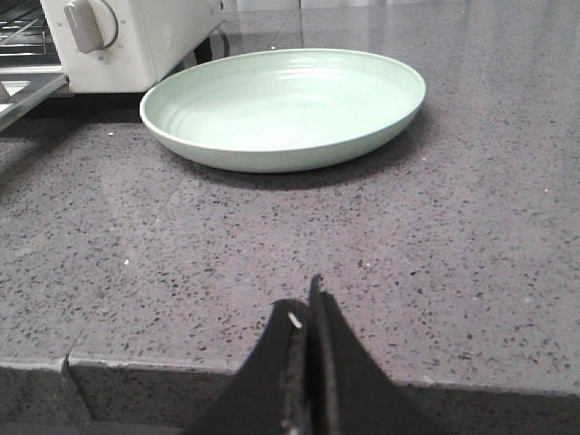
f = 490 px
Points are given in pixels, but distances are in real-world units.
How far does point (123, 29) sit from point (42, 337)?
22.2cm.

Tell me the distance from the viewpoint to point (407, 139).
32.6cm.

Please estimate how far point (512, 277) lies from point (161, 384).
14.9cm.

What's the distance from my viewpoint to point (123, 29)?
33.6cm.

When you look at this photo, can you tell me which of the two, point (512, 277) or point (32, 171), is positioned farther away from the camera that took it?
Point (32, 171).

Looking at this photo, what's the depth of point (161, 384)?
19.0cm.

